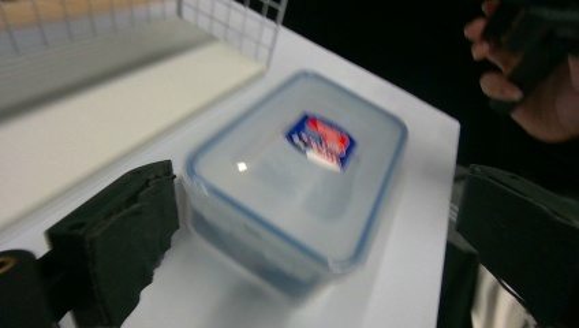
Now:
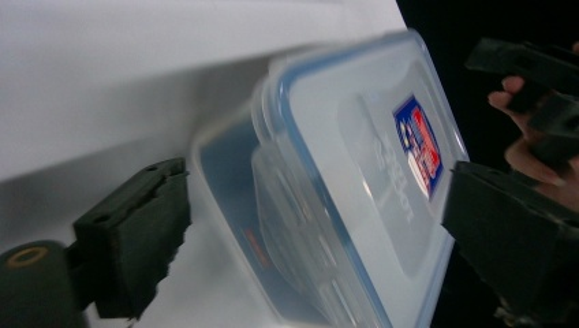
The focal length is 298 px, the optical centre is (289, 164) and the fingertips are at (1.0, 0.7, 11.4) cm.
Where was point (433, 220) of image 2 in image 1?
[351, 183]
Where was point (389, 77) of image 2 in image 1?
[279, 114]
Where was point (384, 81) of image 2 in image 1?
[274, 119]
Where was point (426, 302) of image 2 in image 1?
[368, 230]
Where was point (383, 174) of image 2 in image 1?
[286, 178]
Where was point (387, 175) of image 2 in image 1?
[289, 178]
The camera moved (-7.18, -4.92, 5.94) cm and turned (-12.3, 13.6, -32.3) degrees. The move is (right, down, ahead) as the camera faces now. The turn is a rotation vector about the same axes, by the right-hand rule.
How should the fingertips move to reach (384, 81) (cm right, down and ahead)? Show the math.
Match in image 1: (274, 119)
Lens distortion: small
With the camera's turn undone = (274, 119) rotated by (12.3, -13.6, 32.3) degrees = (250, 29)
Shift in x = 250 − 384 = -134 px
Pixels from centre = 250 − 289 = -39 px
Depth = (focal length × move right − pixels from centre × move ahead) ÷ shift = (298 × (-7.18) − (-39) × 5.94) ÷ (-134) = (-2139.64 − (-231.66)) ÷ (-134) = -1907.98 ÷ (-134) = 14.2 cm
Right of the camera = (x − centre x) × depth ÷ focal length = (384 − 289) × 14.2 ÷ 298 = 4.5 cm
Down from the camera = (y − centre y) × depth ÷ focal length = (81 − 164) × 14.2 ÷ 298 = -4.0 cm
Offset = (right, down, depth) − fingertips = (4.5, -4.0, 14.2) − (1.0, 0.7, 11.4) = (3.5, -4.7, 2.8) cm
Between the fingers? no
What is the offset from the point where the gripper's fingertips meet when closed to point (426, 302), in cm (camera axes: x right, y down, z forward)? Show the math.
Match in image 1: (368, 230)
Lens distortion: small
With the camera's turn undone = (368, 230) rotated by (12.3, -13.6, 32.3) degrees = (270, 178)
Shift in x = 270 − 426 = -156 px
Pixels from centre = 270 − 289 = -19 px
Depth = (focal length × move right − pixels from centre × move ahead) ÷ shift = (298 × (-7.18) − (-19) × 5.94) ÷ (-156) = (-2139.64 − (-112.86)) ÷ (-156) = -2026.78 ÷ (-156) = 13.0 cm
Right of the camera = (x − centre x) × depth ÷ focal length = (426 − 289) × 13.0 ÷ 298 = 6.0 cm
Down from the camera = (y − centre y) × depth ÷ focal length = (302 − 164) × 13.0 ÷ 298 = 6.0 cm
Offset = (right, down, depth) − fingertips = (6.0, 6.0, 13.0) − (1.0, 0.7, 11.4) = (5.0, 5.3, 1.6) cm
Between the fingers? no
